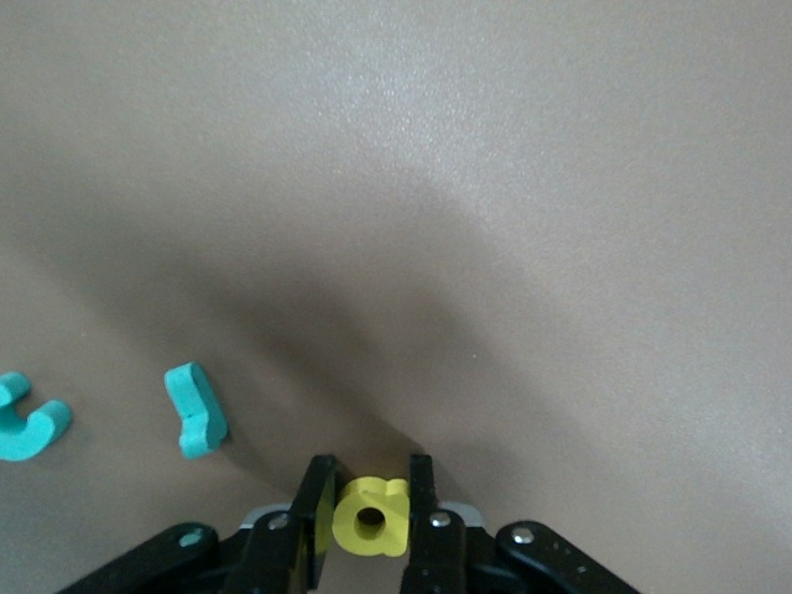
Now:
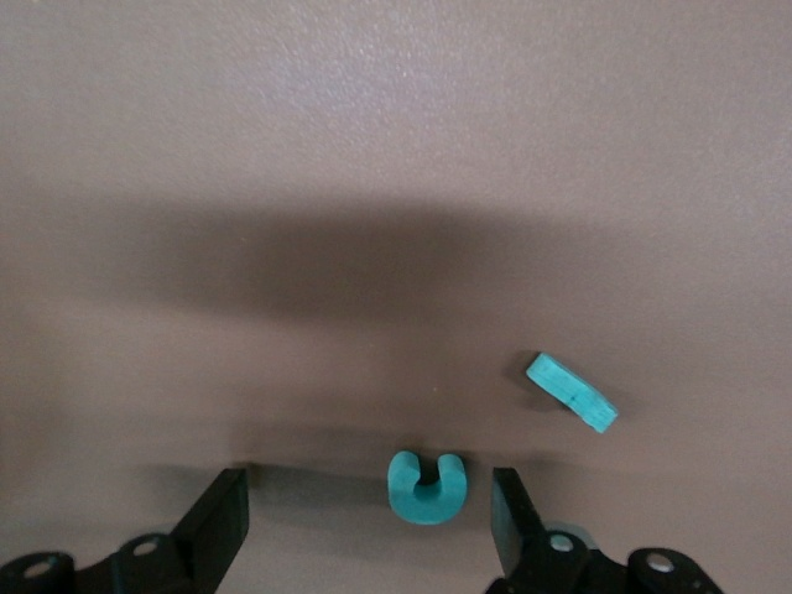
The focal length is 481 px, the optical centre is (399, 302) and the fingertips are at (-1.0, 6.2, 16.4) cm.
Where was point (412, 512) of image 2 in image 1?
out of view
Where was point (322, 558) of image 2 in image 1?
out of view
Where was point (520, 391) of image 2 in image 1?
[152, 379]
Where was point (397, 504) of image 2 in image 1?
out of view
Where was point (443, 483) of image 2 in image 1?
[29, 423]
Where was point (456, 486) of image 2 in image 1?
[38, 431]
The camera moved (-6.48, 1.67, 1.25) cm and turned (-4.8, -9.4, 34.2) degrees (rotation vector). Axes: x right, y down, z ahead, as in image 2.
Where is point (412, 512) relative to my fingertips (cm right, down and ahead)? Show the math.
Same point in image 1: out of view, so can't triangulate
Depth ≈ 14.8 cm
Right of the camera = (x − centre x) × depth / focal length = (412 − 399) × 14.8 / 481 = 0.4 cm
Down from the camera = (y − centre y) × depth / focal length = (512 − 302) × 14.8 / 481 = 6.5 cm
From the fingertips = (right, down, depth) − fingertips = (0.4, 6.5, 14.8) − (-1.0, 6.2, 16.4) = (1.4, 0.3, -1.6) cm
Between the fingers? yes
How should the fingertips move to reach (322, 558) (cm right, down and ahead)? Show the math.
Same point in image 1: out of view, so can't triangulate
Depth ≈ 16.0 cm
Right of the camera = (x − centre x) × depth / focal length = (322 − 399) × 16.0 / 481 = -2.6 cm
Down from the camera = (y − centre y) × depth / focal length = (558 − 302) × 16.0 / 481 = 8.5 cm
From the fingertips = (right, down, depth) − fingertips = (-2.6, 8.5, 16.0) − (-1.0, 6.2, 16.4) = (-1.6, 2.3, -0.4) cm
Between the fingers? no
